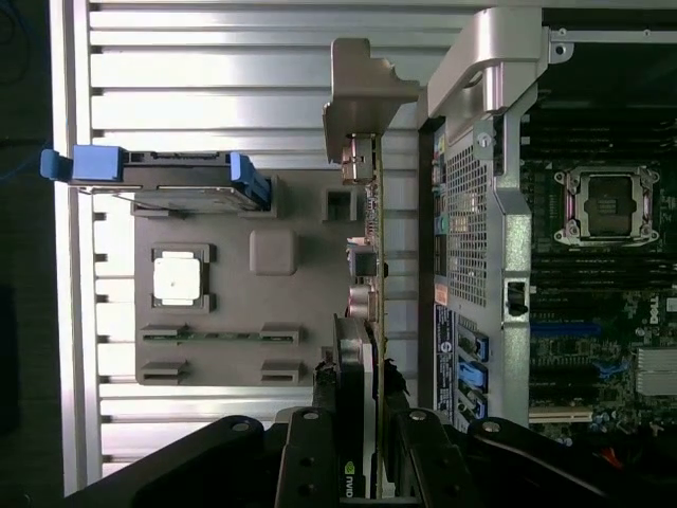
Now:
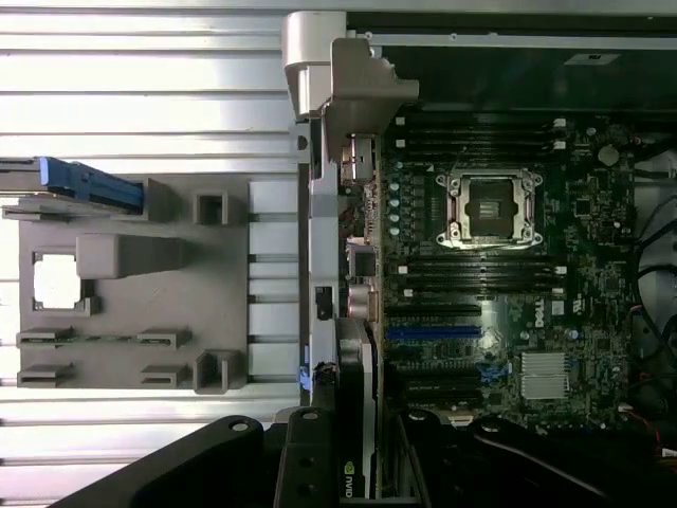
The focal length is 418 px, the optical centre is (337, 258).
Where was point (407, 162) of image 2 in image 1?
[527, 159]
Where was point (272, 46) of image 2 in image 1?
[388, 42]
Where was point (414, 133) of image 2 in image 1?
[534, 131]
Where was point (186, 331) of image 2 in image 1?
[302, 329]
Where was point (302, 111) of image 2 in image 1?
[488, 108]
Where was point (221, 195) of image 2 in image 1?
[350, 191]
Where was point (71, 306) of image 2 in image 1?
[190, 303]
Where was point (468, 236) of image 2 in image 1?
[586, 233]
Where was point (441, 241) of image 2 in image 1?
[559, 238]
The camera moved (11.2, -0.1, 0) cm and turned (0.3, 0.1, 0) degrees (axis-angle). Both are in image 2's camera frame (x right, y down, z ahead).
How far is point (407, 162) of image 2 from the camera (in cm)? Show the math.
Same point in image 1: (527, 159)
Lens distortion: small
With the camera's turn undone = (527, 159) rotated by (-0.3, -0.1, 0) degrees = (526, 161)
Parallax in x = 526 - 407 = 119 px
Pixels from centre = 526 - 337 = 189 px
Depth = (focal length * move right - pixels from centre * move ahead) / parallax = (418 * 11.2 - 189 * 0) / 119 = (4681.6 - 0) / 119 = 4681.6 / 119 = 39.3 cm
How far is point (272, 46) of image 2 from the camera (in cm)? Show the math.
Same point in image 1: (388, 42)
Lens distortion: small
With the camera's turn undone = (388, 42) rotated by (-0.3, -0.1, 0) degrees = (387, 45)
Parallax in x = 387 - 272 = 115 px
Pixels from centre = 387 - 337 = 50 px
Depth = (focal length * move right - pixels from centre * move ahead) / parallax = (418 * 11.2 - 50 * 0) / 115 = (4681.6 - 0) / 115 = 4681.6 / 115 = 40.7 cm
